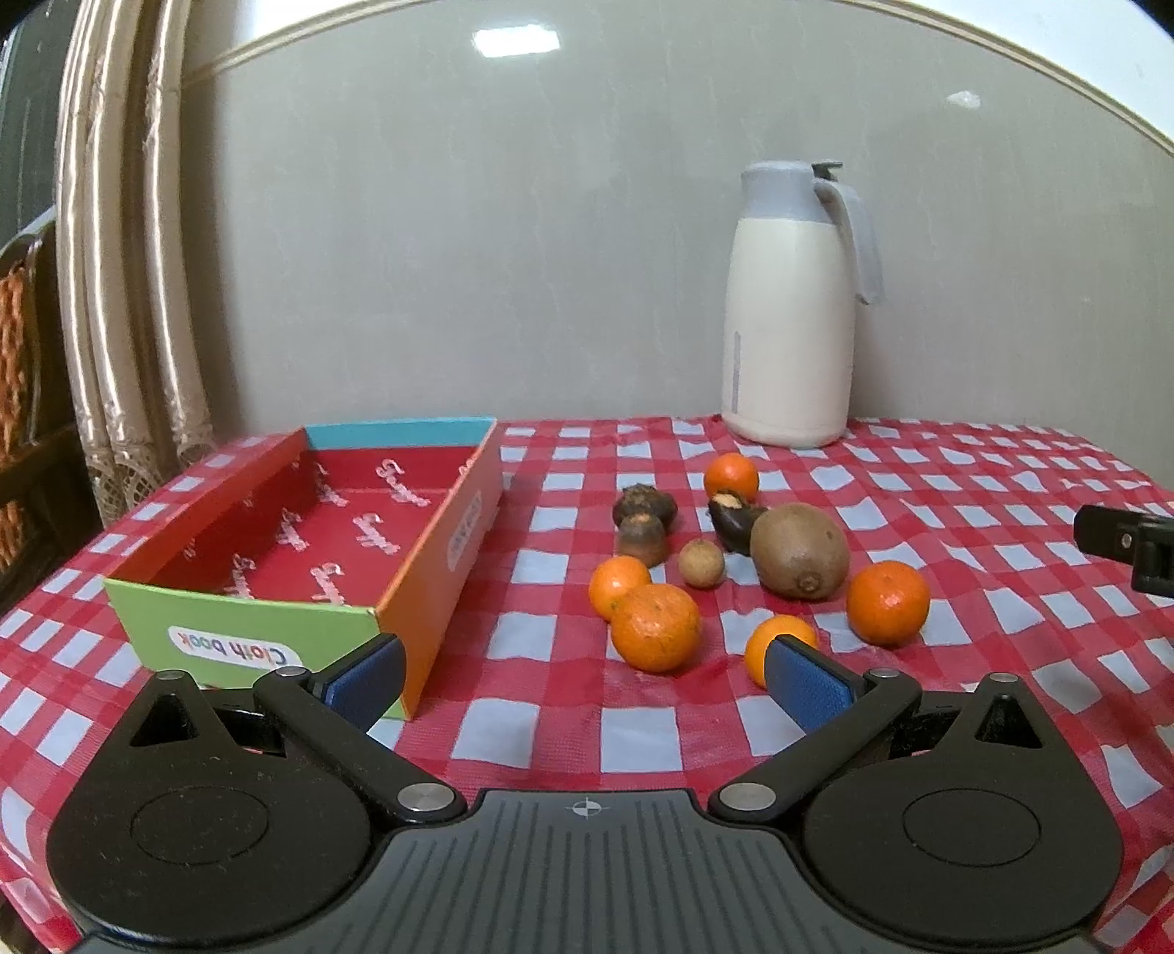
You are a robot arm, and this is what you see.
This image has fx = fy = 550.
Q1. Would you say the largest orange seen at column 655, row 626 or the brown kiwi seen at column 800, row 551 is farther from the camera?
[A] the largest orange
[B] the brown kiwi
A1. [B]

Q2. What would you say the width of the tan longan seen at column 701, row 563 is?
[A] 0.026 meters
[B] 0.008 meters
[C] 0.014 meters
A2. [A]

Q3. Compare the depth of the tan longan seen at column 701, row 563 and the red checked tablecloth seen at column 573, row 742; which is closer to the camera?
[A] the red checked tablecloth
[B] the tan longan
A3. [A]

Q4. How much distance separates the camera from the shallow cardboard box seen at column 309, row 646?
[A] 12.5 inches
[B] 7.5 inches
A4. [B]

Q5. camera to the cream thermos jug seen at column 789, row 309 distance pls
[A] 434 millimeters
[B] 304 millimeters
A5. [A]

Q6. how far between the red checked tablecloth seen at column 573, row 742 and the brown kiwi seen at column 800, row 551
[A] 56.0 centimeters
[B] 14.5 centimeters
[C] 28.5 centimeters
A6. [B]

